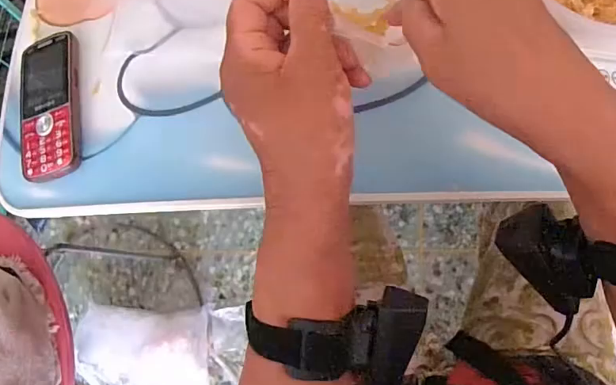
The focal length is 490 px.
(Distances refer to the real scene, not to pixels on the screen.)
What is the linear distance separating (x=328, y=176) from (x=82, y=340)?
751mm

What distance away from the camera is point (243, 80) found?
0.830 ft

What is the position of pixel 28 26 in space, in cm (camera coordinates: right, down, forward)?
(-27.7, -16.2, 40.0)

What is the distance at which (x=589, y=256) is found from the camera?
21.5 centimetres

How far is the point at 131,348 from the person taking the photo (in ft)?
2.453

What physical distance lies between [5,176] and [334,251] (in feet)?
1.027

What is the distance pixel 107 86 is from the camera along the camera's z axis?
1.242ft

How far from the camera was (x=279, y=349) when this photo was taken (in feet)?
0.871

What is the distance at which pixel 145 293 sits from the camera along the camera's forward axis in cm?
87.8

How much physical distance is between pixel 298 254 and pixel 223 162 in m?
0.126

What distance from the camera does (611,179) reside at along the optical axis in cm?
18.5

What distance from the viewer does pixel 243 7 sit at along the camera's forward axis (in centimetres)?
26.5

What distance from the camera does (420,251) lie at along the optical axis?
33.63 inches

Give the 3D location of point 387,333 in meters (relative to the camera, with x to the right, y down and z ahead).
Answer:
(0.047, 0.086, 0.285)

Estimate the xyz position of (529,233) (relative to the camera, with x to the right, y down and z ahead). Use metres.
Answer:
(0.117, 0.021, 0.240)
